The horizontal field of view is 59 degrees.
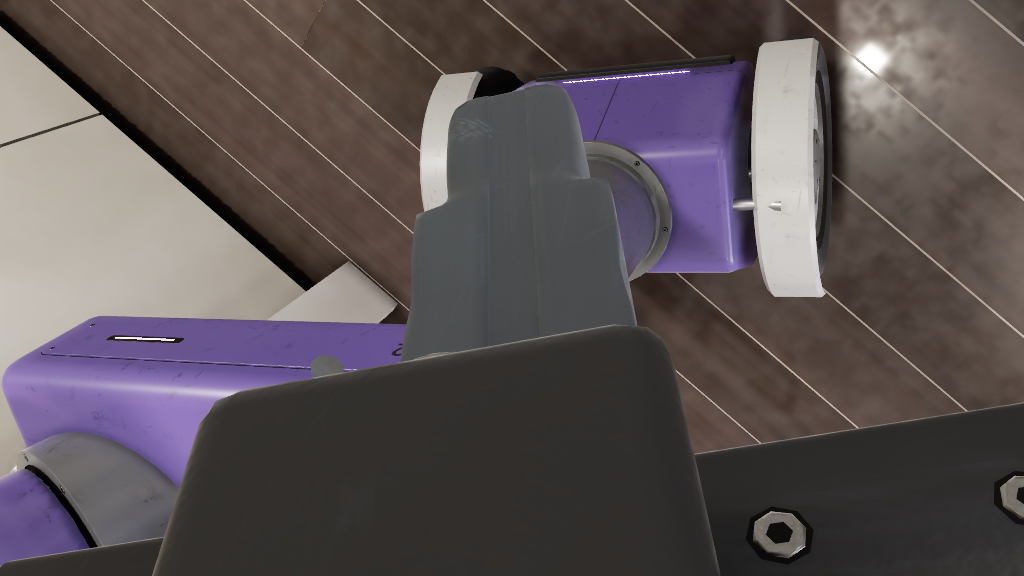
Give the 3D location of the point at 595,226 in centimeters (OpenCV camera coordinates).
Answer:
(1.1, -0.8, 11.5)

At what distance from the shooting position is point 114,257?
63.76 inches

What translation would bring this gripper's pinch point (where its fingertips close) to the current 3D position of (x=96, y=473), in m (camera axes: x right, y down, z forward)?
(-0.259, 0.137, 0.401)

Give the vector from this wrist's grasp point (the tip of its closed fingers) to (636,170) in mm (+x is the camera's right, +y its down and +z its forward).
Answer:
(153, -125, 970)

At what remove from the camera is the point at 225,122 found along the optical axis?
1819 mm

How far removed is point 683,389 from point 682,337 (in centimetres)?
10.8

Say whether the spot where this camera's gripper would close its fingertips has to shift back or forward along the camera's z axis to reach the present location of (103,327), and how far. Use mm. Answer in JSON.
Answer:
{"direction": "forward", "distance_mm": 481}

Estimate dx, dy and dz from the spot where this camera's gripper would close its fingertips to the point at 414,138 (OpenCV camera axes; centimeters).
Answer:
(-18.2, -25.4, 151.1)

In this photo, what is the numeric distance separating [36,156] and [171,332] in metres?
1.282

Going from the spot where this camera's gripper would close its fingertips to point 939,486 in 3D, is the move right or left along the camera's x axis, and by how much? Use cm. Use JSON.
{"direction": "right", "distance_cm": 3.0}

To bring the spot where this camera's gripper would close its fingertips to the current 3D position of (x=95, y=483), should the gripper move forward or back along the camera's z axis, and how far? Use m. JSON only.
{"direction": "forward", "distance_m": 0.397}

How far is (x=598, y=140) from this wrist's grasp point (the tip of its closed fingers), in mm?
1025

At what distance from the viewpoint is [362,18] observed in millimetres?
1607

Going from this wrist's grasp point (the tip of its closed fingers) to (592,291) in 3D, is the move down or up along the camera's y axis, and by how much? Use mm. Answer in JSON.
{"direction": "down", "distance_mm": 23}

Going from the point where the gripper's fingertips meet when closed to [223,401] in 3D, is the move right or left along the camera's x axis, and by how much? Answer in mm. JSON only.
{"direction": "left", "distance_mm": 21}

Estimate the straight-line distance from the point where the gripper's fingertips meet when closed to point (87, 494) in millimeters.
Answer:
492

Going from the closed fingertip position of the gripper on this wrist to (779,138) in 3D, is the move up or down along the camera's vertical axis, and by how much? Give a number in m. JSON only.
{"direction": "up", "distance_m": 0.157}

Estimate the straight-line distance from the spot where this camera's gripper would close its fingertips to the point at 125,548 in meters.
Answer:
0.096

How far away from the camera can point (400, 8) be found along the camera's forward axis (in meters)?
1.572

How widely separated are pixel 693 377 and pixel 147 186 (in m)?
1.121
